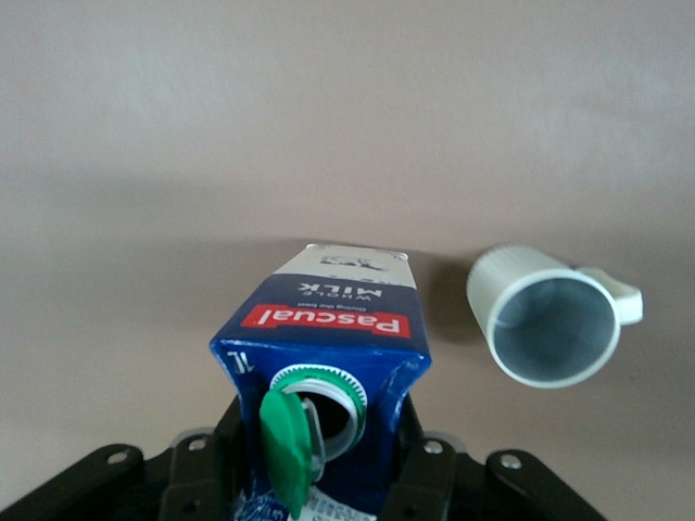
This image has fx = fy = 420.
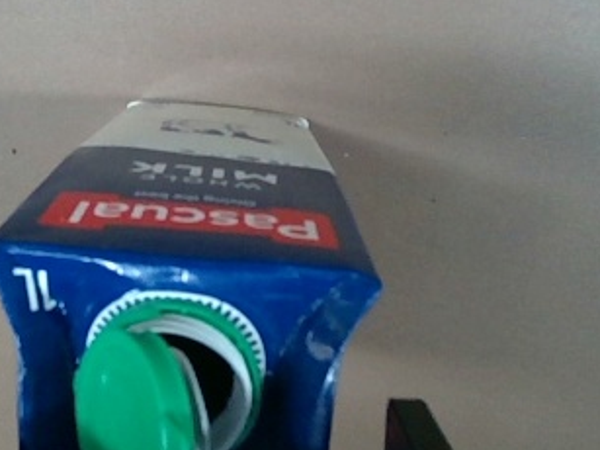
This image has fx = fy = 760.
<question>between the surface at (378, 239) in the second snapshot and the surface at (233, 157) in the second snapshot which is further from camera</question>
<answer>the surface at (378, 239) in the second snapshot</answer>
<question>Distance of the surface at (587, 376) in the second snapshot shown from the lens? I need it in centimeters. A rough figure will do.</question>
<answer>36 centimeters</answer>
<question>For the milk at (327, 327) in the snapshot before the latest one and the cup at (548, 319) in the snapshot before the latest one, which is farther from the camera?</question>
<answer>the cup</answer>
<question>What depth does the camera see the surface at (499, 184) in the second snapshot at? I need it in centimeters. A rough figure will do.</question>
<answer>33 centimeters</answer>
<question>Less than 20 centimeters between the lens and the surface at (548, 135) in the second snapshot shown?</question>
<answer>no</answer>
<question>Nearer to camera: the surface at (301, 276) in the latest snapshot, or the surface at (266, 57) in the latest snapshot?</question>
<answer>the surface at (301, 276) in the latest snapshot</answer>
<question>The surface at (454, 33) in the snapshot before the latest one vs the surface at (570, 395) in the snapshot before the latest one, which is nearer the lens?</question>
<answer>the surface at (454, 33) in the snapshot before the latest one</answer>
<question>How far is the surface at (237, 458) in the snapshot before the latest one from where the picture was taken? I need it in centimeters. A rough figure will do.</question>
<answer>13 centimeters</answer>
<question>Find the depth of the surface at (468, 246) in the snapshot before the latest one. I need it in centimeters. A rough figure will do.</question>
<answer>36 centimeters</answer>
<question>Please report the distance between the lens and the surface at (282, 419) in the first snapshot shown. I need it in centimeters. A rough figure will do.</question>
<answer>12 centimeters</answer>
